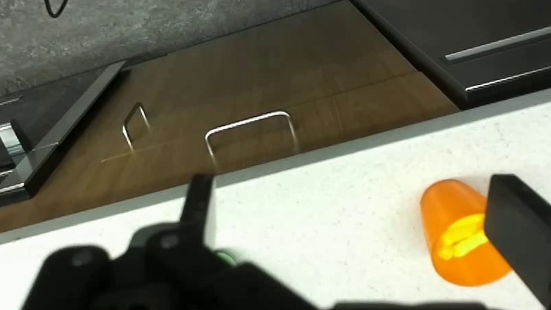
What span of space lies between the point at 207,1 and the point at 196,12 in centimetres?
4.3

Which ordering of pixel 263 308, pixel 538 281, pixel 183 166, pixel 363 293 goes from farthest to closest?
1. pixel 183 166
2. pixel 363 293
3. pixel 538 281
4. pixel 263 308

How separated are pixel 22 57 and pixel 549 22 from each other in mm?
1273

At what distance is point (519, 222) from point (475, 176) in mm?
371

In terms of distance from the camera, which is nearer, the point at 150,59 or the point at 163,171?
the point at 163,171

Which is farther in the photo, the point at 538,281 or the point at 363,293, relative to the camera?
the point at 363,293

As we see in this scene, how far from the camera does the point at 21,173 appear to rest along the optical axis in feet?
2.265

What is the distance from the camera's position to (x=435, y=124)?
48.7 centimetres

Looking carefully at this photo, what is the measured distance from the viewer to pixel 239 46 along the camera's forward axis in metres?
1.094

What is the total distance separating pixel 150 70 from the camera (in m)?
1.135

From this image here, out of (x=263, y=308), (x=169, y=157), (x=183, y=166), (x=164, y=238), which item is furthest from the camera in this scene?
(x=169, y=157)

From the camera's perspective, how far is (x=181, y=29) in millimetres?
1314

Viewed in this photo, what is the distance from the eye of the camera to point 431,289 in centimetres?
55.8

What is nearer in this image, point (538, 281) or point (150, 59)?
point (538, 281)

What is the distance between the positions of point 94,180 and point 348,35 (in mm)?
513

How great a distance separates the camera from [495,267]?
45.4 centimetres

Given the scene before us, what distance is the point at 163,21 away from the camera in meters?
1.305

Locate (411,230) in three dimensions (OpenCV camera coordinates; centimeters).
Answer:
(13.8, 7.7, 52.5)

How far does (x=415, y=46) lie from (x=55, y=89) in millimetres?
835

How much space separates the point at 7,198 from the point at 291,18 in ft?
2.489

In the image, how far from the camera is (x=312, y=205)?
51.0 cm

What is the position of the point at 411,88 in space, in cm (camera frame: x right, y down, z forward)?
(16.1, -7.9, 60.3)

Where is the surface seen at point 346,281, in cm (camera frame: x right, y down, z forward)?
(7.6, 13.6, 55.4)
